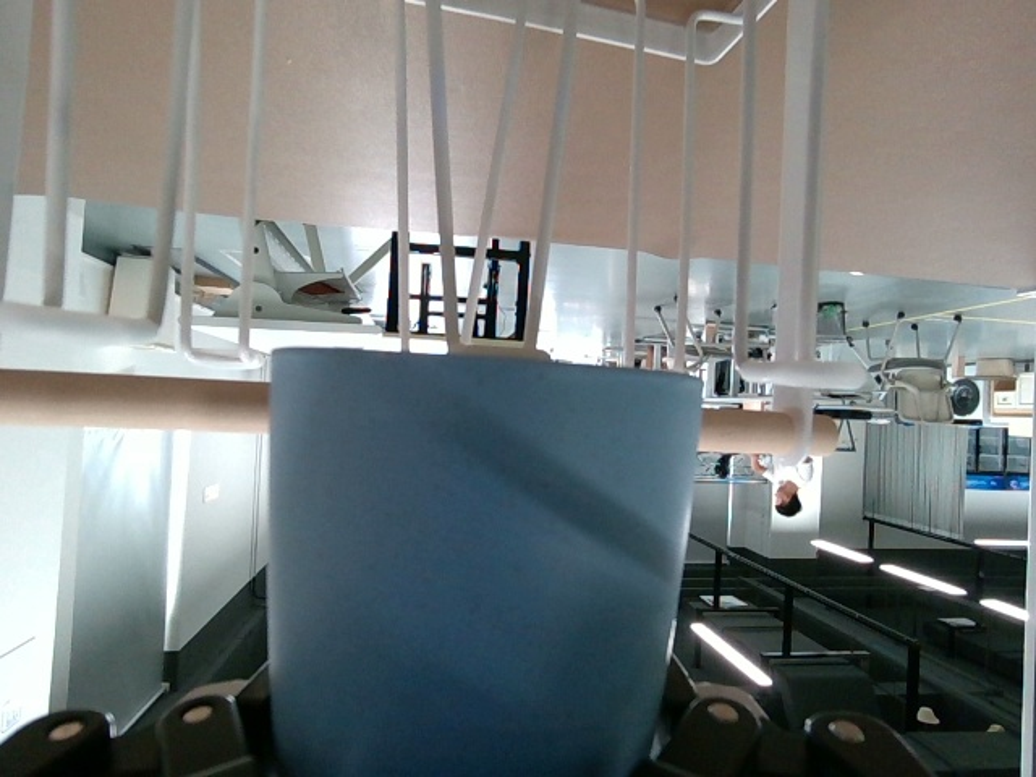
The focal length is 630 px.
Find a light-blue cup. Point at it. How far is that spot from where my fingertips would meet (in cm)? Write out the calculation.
Where the fingertips would meet: pixel (483, 632), depth ~ 16.4 cm
Light-blue cup: pixel (479, 517), depth ~ 8.6 cm
Forward = object depth - fingertip depth = 8.6 - 16.4 = -7.8 cm
Right of the fingertips ~ 0.4 cm
Down from the fingertips ~ -4.6 cm
Total distance = sqrt(forward**2 + right**2 + down**2) = sqrt((-7.8)**2 + 0.4**2 + (-4.6)**2) = 9.1 cm
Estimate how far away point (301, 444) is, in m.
0.093
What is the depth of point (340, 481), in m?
0.089
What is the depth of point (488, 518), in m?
0.086
